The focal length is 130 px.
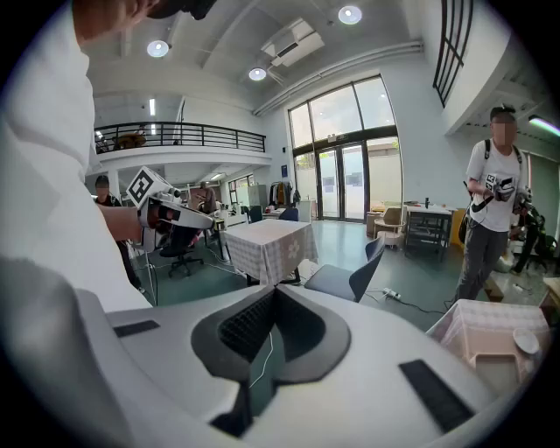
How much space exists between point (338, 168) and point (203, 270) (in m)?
4.497

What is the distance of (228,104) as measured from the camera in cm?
389.9

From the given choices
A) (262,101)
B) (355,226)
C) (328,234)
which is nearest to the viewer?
(328,234)

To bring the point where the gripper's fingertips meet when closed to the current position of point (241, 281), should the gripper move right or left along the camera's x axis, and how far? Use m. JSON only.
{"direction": "left", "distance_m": 0.499}

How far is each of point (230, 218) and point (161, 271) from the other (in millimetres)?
1817

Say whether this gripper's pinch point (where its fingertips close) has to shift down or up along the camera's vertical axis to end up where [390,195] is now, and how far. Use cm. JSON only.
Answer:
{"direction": "up", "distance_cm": 79.2}

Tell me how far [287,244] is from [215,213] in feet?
6.561

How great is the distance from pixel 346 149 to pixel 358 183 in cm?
114.4

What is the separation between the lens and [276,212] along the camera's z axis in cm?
441.5

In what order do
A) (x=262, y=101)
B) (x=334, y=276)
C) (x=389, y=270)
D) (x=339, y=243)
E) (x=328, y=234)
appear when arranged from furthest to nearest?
(x=262, y=101)
(x=328, y=234)
(x=339, y=243)
(x=389, y=270)
(x=334, y=276)

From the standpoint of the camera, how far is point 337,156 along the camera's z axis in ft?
12.380

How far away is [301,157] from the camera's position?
472.5 centimetres

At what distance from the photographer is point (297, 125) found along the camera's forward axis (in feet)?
14.580

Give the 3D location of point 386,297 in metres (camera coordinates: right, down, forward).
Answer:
(1.128, 0.795, 1.045)

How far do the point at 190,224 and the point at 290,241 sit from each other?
1016 mm

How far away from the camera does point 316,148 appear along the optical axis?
4153 millimetres

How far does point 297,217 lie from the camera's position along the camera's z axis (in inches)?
83.97

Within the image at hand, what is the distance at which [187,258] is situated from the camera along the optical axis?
2324mm

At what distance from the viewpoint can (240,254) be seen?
123.4cm

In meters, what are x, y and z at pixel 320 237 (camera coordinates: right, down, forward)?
(0.999, 0.364, 3.066)

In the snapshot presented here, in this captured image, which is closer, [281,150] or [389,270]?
[389,270]

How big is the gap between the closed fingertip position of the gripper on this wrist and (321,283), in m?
0.959

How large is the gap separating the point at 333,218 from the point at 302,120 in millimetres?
3882

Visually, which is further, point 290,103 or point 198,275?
point 290,103

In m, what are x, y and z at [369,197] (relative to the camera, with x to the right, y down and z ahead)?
(2.655, -0.736, 3.386)

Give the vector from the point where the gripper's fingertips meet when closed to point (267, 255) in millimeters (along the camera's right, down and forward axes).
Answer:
(-80, 198, 857)
